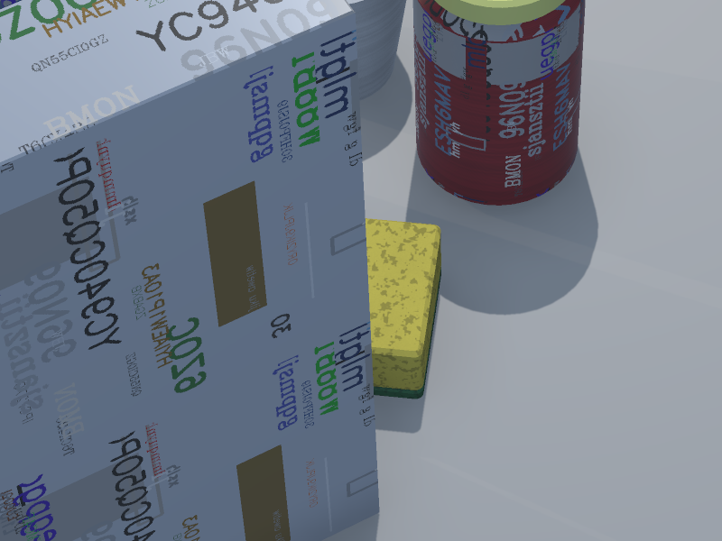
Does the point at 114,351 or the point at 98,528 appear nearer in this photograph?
the point at 114,351

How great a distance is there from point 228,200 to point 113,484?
0.494 feet

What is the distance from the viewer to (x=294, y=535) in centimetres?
114.5

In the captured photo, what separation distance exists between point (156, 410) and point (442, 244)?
26.0cm

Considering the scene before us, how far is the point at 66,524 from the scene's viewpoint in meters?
1.050

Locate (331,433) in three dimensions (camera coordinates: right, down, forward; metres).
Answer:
(-0.012, 0.065, 1.099)

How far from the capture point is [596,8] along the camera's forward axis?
1.330 m

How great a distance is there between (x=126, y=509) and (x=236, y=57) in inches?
9.34

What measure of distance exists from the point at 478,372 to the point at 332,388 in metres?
0.147

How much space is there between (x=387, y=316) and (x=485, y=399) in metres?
0.058

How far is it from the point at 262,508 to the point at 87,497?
96 millimetres

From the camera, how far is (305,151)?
952 millimetres

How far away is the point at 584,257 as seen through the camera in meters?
1.243

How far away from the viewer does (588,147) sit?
4.200 feet

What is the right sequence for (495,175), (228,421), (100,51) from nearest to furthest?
(100,51) → (228,421) → (495,175)

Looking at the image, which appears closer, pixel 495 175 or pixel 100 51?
pixel 100 51

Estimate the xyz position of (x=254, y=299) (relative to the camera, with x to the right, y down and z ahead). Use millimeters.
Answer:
(-39, 11, 1003)

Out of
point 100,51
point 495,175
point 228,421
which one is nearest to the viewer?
point 100,51

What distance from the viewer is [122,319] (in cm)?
97.0

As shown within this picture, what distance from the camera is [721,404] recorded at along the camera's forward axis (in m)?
1.195

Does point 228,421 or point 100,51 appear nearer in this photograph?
point 100,51

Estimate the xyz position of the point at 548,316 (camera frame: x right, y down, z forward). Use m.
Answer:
(0.083, 0.021, 1.225)

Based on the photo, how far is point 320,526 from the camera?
1.150 meters
